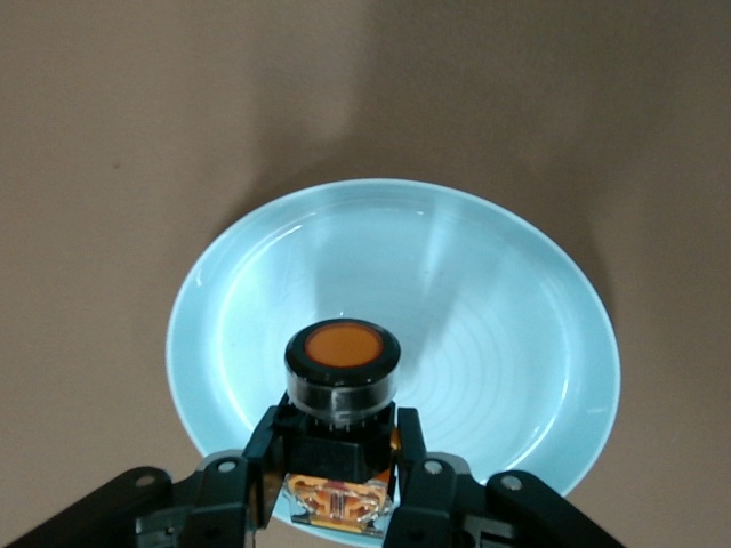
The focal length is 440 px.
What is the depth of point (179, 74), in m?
0.159
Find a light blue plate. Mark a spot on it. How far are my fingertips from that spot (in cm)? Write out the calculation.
Where the fingertips would meet: pixel (341, 446), depth ≈ 16.4 cm
Light blue plate: pixel (508, 370), depth ≈ 19.0 cm
Ahead = object depth − fingertip depth = 19.0 − 16.4 = 2.6 cm
Right of the fingertips ≈ 7.0 cm
Down from the fingertips ≈ -2.3 cm
Total distance = √(ahead² + right² + down²) = √(2.6² + 7.0² + (-2.3)²) = 7.8 cm
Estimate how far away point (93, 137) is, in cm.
17.1
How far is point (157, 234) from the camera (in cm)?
18.6
